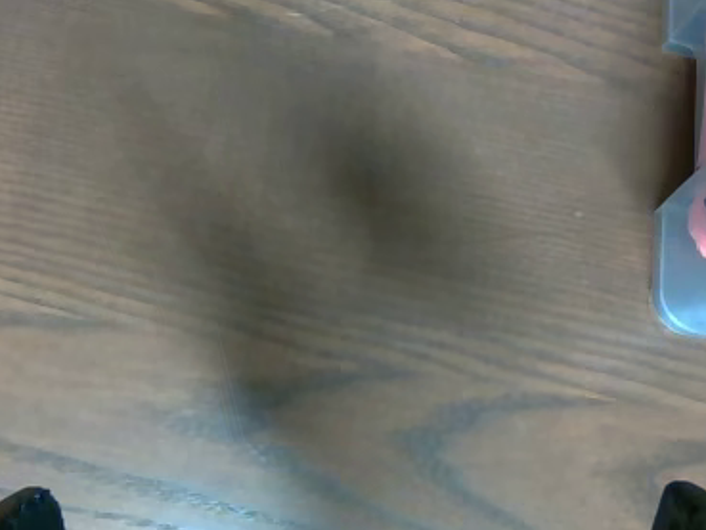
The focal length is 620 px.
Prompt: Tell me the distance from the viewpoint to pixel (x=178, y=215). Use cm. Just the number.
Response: 31.7

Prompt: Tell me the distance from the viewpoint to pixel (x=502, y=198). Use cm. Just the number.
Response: 33.9

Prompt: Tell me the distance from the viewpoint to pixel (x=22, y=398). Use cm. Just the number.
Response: 28.4

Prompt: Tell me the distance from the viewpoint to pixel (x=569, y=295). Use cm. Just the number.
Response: 32.7

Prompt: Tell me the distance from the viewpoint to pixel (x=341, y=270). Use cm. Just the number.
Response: 31.7

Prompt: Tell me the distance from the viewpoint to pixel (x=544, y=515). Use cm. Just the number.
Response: 29.3

